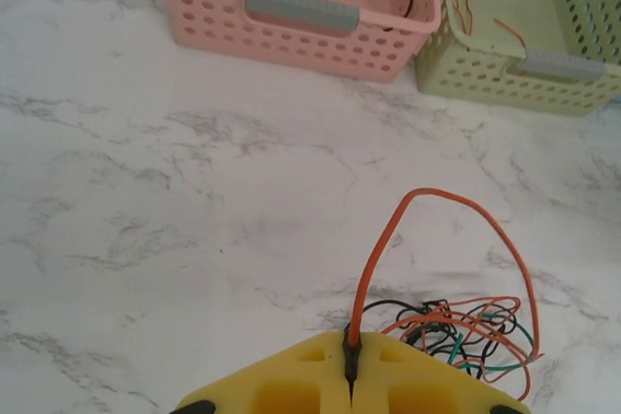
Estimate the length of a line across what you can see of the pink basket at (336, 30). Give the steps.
True size ≈ 20.5 cm
Opposite edges: (171, 23), (439, 23)
Size in pixels = 439 - 171 = 268 px
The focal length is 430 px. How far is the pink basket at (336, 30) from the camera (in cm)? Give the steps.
Depth = focal length · true size / size in pixels = 430 · 20.5 / 268 = 32.9 cm
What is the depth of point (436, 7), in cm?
32.8
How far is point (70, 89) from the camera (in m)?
0.314
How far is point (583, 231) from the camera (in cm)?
39.9
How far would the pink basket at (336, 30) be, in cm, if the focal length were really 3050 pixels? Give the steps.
Depth = focal length · true size / size in pixels = 3050 · 20.5 / 268 = 233.3 cm
